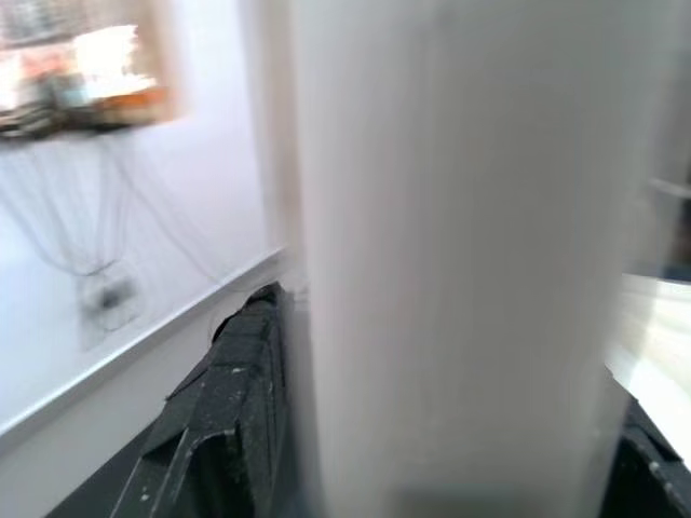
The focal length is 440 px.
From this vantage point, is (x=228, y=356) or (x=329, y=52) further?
(x=228, y=356)

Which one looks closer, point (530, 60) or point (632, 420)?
point (530, 60)

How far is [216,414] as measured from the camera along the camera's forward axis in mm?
63

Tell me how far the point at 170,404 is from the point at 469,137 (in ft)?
0.181

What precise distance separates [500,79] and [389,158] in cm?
1.3

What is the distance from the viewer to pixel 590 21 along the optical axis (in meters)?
0.041

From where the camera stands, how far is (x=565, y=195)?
0.047 metres

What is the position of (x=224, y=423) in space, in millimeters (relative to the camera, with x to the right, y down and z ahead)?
(-18, 24, 62)

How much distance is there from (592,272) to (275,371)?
53 millimetres

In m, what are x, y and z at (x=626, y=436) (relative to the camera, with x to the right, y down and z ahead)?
(0.040, 0.027, 0.064)

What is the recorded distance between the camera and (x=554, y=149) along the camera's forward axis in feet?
0.149

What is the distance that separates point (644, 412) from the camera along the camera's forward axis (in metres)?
0.068

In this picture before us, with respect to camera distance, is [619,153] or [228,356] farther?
[228,356]

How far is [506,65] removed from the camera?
43 millimetres

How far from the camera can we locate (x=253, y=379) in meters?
0.069

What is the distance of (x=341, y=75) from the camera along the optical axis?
4.3 cm

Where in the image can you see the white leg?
[454, 259]
